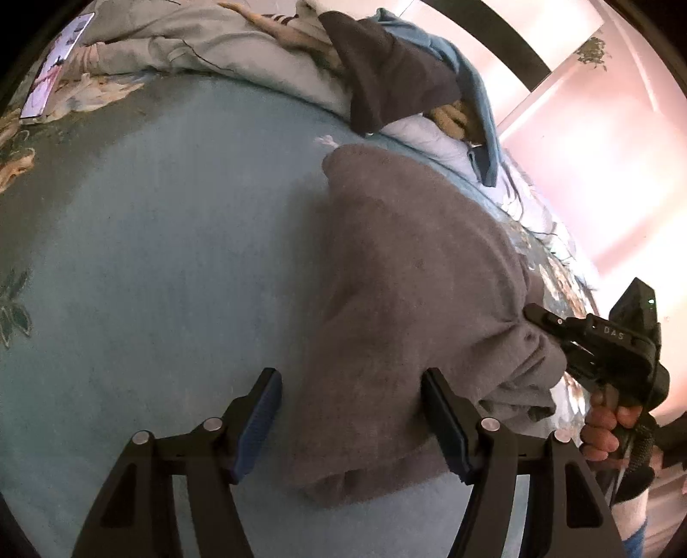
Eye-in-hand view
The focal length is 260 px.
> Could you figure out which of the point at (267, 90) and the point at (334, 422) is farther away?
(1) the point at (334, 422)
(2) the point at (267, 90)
(2)
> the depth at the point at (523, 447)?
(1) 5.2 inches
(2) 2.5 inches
(2)
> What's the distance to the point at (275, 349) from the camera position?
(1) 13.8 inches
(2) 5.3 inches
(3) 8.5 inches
(2)
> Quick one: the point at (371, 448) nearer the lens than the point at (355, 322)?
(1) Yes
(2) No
(1)
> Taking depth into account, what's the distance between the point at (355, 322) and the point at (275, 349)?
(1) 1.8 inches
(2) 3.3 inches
(1)
